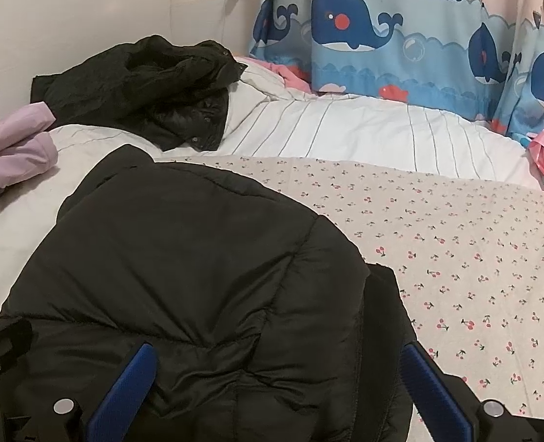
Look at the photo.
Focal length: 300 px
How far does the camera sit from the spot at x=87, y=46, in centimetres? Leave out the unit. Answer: 68.8
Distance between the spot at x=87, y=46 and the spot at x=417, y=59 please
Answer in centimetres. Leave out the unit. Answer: 104.3
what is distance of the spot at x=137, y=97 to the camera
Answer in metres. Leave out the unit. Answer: 0.570
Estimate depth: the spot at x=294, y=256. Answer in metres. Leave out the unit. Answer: 0.160
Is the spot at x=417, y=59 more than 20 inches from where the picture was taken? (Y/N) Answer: Y.
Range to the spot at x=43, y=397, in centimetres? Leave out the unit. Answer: 9.1
